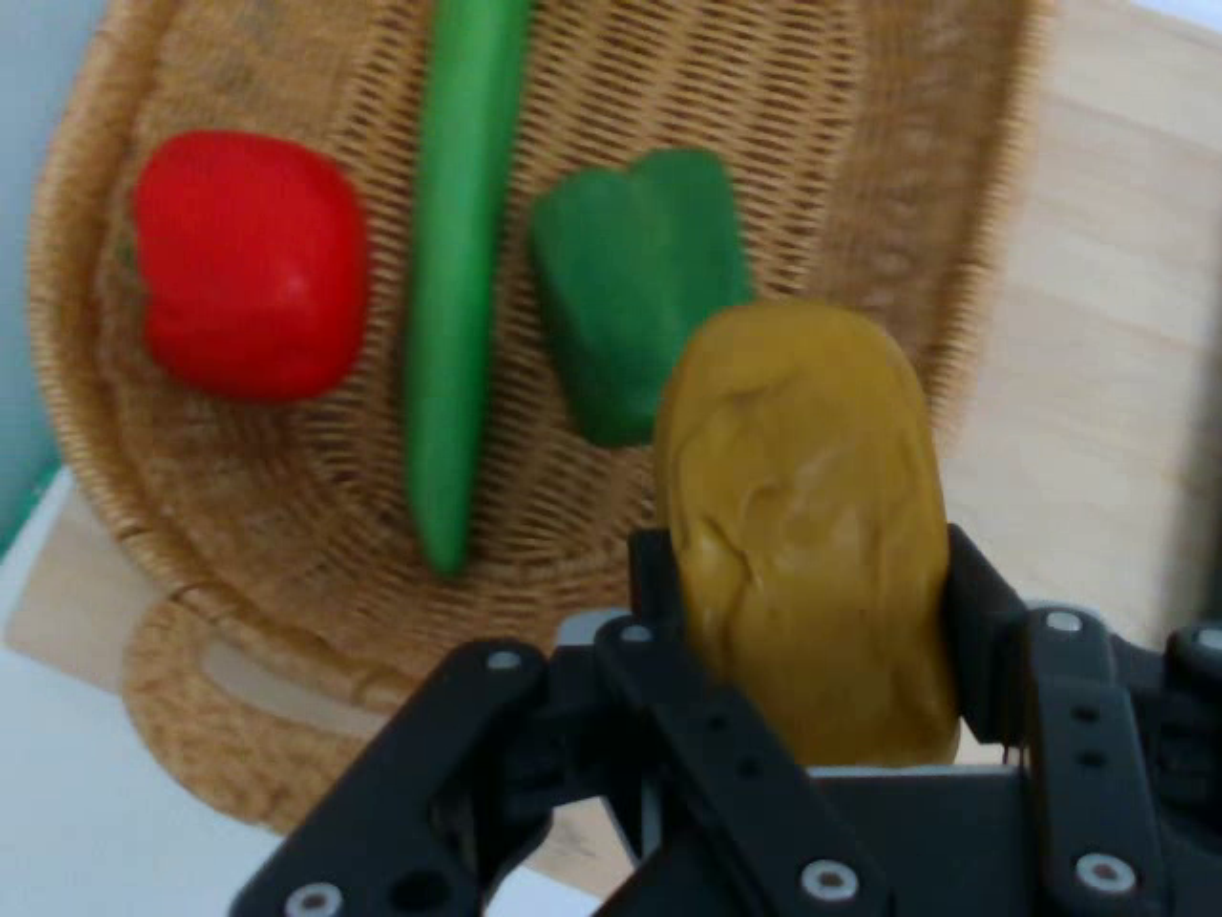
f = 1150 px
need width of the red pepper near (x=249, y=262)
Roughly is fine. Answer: ~0.06 metres
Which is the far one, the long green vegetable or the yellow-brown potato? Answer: the long green vegetable
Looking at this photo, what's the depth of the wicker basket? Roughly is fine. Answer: ~0.40 metres
